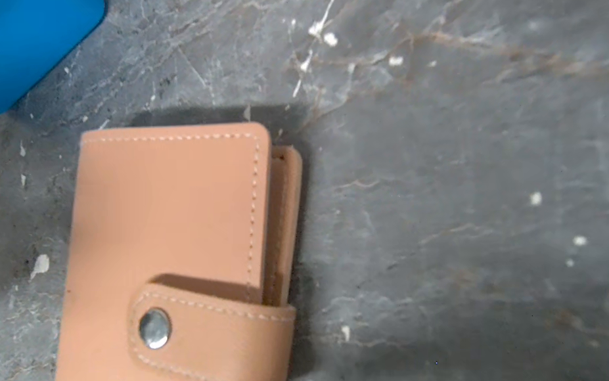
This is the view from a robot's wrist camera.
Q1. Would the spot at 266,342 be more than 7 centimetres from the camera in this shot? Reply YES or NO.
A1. YES

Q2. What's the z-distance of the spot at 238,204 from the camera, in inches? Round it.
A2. Depth: 5 inches.

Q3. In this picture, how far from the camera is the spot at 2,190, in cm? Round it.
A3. Around 20 centimetres.

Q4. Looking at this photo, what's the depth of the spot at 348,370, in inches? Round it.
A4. 4 inches.

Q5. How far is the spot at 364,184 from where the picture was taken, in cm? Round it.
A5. That's 12 centimetres.

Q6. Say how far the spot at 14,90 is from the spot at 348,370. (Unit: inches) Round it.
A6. I get 7 inches.

